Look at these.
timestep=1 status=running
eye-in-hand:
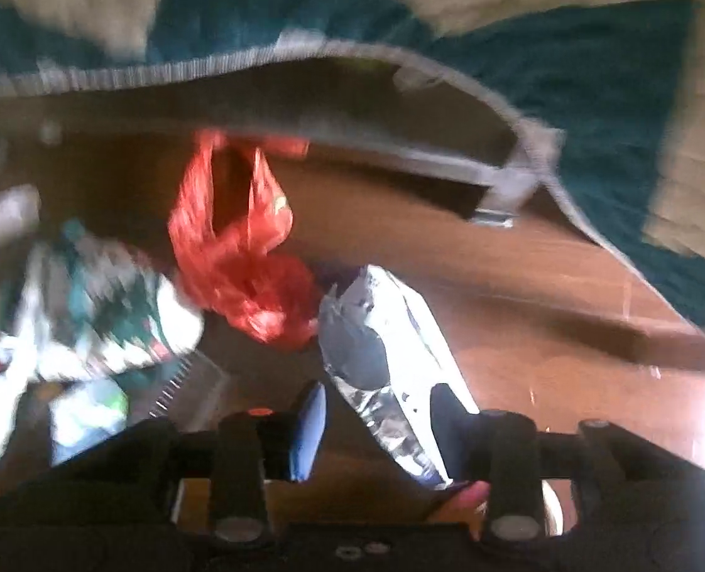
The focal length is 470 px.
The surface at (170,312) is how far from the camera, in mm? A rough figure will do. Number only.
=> 364
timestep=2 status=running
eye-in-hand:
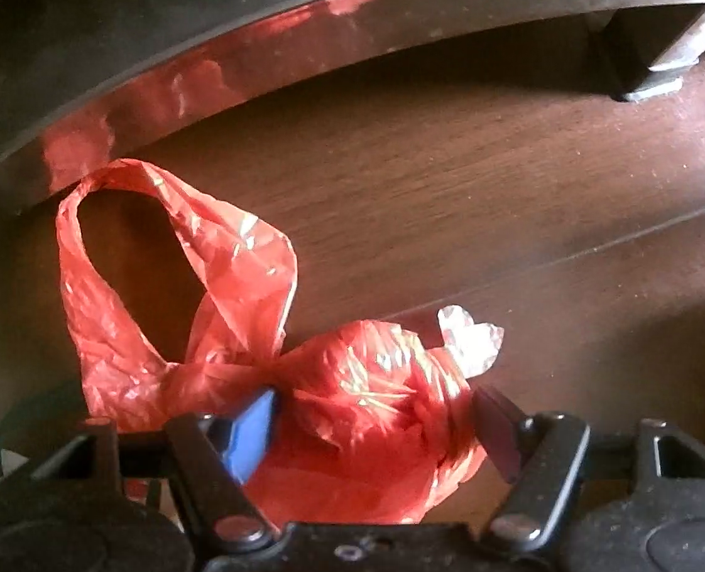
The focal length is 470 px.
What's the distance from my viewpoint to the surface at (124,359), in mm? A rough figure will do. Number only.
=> 139
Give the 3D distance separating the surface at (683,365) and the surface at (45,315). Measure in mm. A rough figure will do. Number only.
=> 309
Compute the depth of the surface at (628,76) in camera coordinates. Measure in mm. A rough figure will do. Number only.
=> 165
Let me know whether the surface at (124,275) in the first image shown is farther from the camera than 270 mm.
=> Yes
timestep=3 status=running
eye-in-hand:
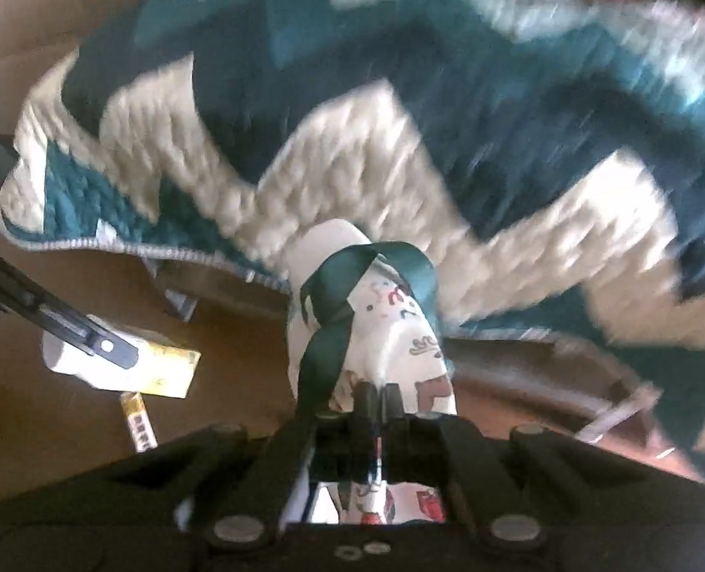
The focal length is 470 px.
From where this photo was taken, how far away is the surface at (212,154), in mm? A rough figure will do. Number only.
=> 284
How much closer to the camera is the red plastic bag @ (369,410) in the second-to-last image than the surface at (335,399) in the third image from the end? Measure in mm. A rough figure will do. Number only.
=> 271
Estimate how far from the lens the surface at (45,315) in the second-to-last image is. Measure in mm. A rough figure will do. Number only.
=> 197
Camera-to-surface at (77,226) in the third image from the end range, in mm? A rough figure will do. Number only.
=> 417
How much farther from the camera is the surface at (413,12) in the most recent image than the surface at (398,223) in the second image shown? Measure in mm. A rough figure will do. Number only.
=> 131
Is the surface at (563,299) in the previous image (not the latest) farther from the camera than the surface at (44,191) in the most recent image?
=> No
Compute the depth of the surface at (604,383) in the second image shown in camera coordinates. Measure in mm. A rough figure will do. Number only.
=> 177
